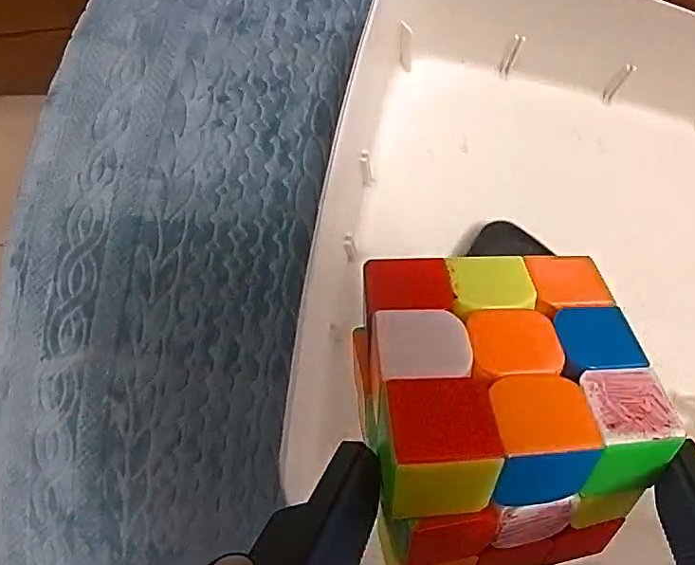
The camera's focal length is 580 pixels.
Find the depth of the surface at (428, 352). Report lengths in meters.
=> 0.111
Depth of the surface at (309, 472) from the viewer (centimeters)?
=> 20.3
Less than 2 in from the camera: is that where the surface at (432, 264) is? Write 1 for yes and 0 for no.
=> 0
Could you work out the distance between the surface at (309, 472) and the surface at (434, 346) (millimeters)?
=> 112
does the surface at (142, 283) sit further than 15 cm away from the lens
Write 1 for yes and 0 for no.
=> 1
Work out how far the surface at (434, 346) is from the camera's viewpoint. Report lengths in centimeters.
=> 11.1
